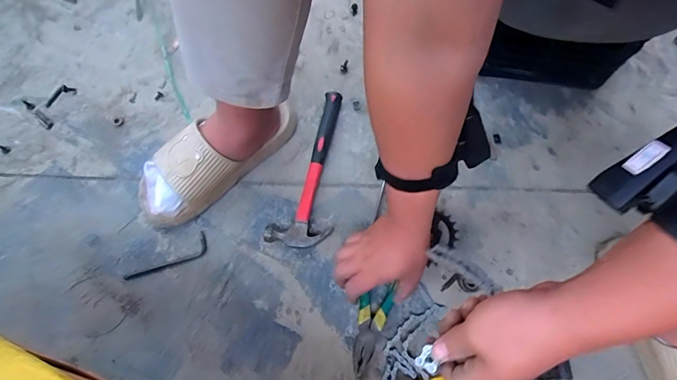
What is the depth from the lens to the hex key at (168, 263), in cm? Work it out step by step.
Edges: (124, 280), (205, 233)
Actual size across the view ≈ 14.2 cm
Size in pixels = sqrt((205 - 124)^2 + (280 - 233)^2) = 94 px
Focal length ≈ 390 px
Depth = focal length * actual size / size in pixels = 390 * 14.2 / 94 = 58.9 cm
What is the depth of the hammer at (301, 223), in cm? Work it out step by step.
Edges: (339, 93), (271, 242)
Actual size across the view ≈ 27.4 cm
Size in pixels = sqrt((339 - 271)^2 + (242 - 93)^2) = 164 px
Depth = focal length * actual size / size in pixels = 390 * 27.4 / 164 = 65.2 cm
